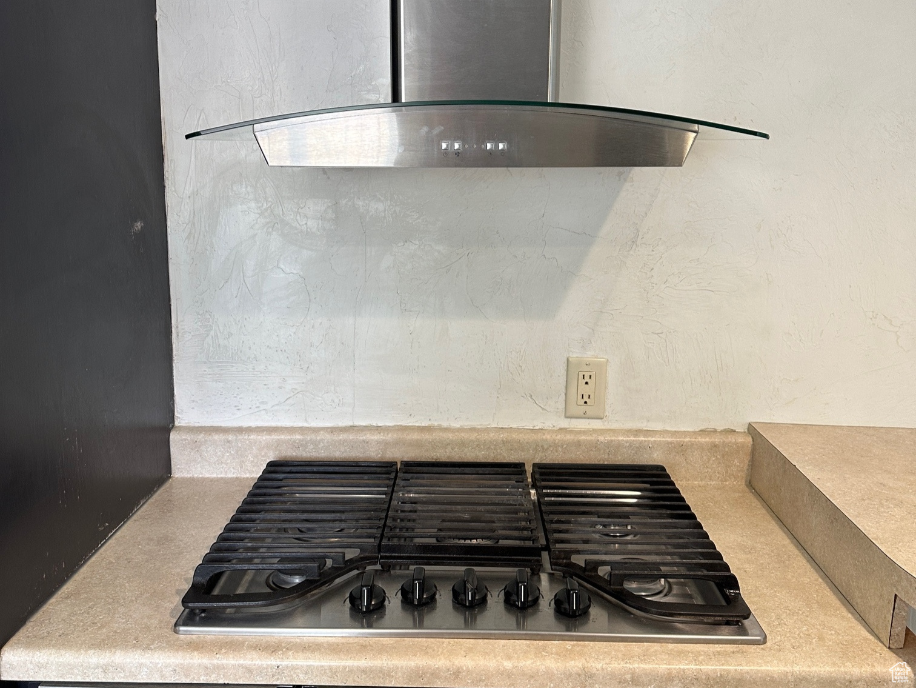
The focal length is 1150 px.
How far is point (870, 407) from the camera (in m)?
2.290
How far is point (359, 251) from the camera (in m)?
2.274
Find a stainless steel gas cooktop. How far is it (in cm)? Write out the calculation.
Location: (468, 557)
Opposite edges: (212, 553), (733, 575)
Span in pixels = sqrt((733 - 212)^2 + (575 - 553)^2) = 521 px
True span: about 84.1 cm
Depth = focal length * true span / span in pixels = 1150 * 84.1 / 521 = 185.6 cm
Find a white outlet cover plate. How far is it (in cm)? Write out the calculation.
Location: (574, 383)
Opposite edges: (584, 417), (587, 358)
Span in pixels = sqrt((587 - 584)^2 + (417 - 358)^2) = 59 px
True span: about 11.8 cm
Depth = focal length * true span / span in pixels = 1150 * 11.8 / 59 = 230.0 cm
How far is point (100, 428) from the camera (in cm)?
196.9
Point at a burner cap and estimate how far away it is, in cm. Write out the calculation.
Location: (294, 574)
Opposite edges: (266, 584), (326, 562)
Span in pixels = sqrt((326 - 266)^2 + (584 - 562)^2) = 64 px
True span: about 10.1 cm
Depth = focal length * true span / span in pixels = 1150 * 10.1 / 64 = 181.5 cm
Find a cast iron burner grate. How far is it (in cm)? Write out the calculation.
Location: (297, 532)
Opposite edges: (182, 602), (395, 470)
Span in pixels = sqrt((395 - 182)^2 + (602 - 470)^2) = 251 px
True span: about 42.3 cm
Depth = focal length * true span / span in pixels = 1150 * 42.3 / 251 = 193.8 cm
